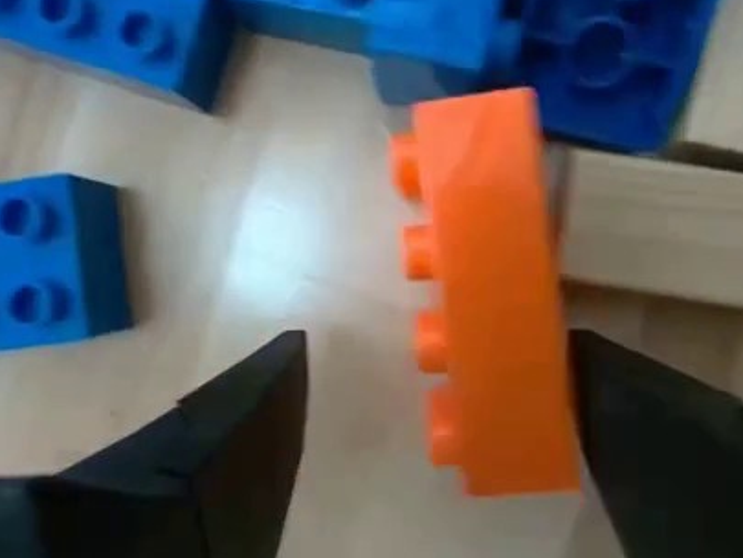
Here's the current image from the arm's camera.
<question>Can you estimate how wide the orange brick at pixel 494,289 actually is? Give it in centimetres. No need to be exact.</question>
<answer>Around 2 cm</answer>
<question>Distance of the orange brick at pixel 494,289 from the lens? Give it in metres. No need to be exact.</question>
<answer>Around 0.09 m</answer>
